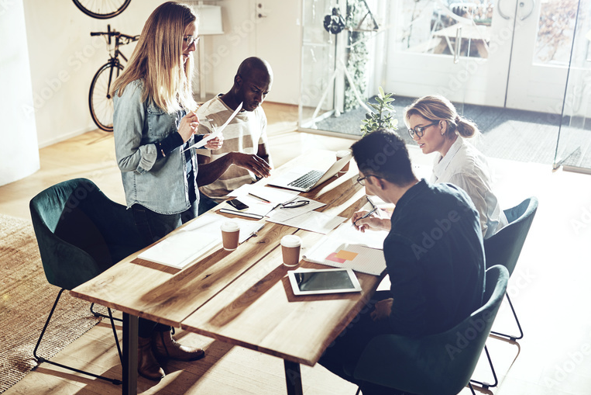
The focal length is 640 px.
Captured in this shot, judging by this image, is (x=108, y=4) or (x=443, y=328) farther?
(x=108, y=4)

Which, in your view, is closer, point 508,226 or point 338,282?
point 338,282

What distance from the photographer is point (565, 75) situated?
23.7 ft

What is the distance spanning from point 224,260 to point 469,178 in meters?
1.10

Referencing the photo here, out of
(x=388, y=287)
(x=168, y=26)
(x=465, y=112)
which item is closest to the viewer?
(x=168, y=26)

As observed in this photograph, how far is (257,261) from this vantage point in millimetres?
2390

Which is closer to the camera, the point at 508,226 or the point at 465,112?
the point at 508,226

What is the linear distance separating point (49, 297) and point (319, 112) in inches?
164

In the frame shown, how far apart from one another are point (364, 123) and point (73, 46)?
12.5 feet

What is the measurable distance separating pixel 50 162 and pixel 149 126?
3616 mm

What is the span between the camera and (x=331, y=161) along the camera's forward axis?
143 inches

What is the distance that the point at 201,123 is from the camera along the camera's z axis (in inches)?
124

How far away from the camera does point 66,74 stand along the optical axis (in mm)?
6397

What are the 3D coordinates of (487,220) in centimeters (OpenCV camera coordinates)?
(83, 10, 283)

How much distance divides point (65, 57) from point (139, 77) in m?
4.16

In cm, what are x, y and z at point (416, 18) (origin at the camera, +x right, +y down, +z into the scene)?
(138, -204, 742)

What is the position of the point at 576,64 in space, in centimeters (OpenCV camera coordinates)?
(243, -115, 567)

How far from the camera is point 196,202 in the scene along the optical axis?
2976 mm

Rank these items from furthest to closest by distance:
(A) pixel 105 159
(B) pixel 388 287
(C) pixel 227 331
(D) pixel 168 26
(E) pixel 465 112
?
(E) pixel 465 112 > (A) pixel 105 159 > (B) pixel 388 287 > (D) pixel 168 26 > (C) pixel 227 331

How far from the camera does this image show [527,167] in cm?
584

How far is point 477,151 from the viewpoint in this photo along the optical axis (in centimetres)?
291

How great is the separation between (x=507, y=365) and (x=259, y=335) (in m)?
1.61

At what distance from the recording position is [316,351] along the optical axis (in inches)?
72.8
